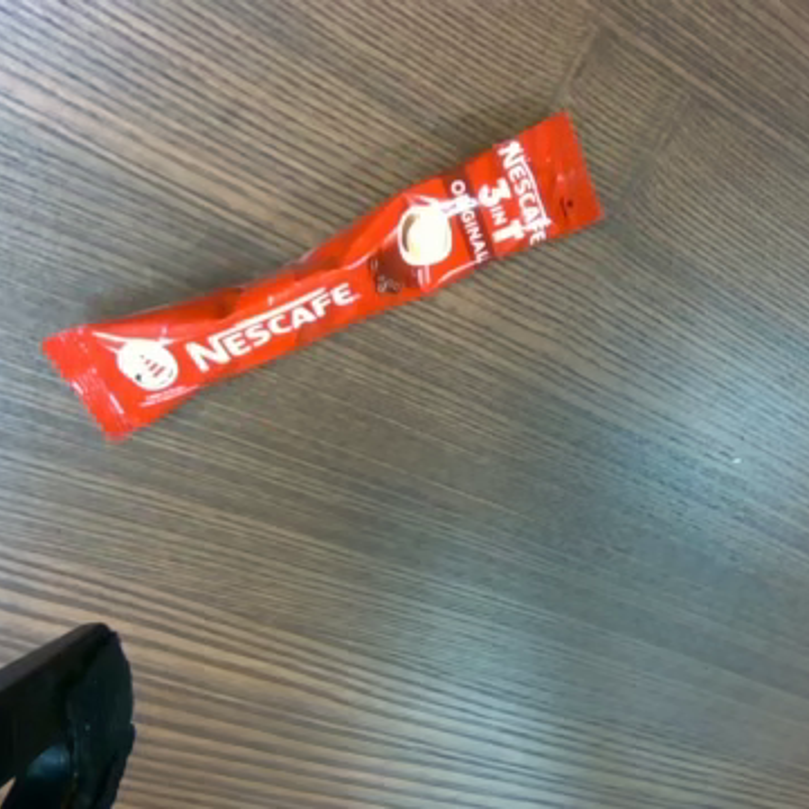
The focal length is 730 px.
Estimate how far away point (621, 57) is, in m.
0.21
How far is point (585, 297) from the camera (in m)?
0.24
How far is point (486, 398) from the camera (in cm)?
24.1
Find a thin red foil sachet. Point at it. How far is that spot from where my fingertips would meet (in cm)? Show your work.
Where the fingertips would meet: pixel (486, 664), depth ≈ 9.5 cm
Thin red foil sachet: pixel (515, 198), depth ≈ 20.6 cm
Ahead = object depth − fingertip depth = 20.6 − 9.5 = 11.1 cm
Right of the fingertips ≈ 0.7 cm
Down from the fingertips ≈ -9.2 cm
Total distance = √(ahead² + right² + down²) = √(11.1² + 0.7² + (-9.2)²) = 14.4 cm
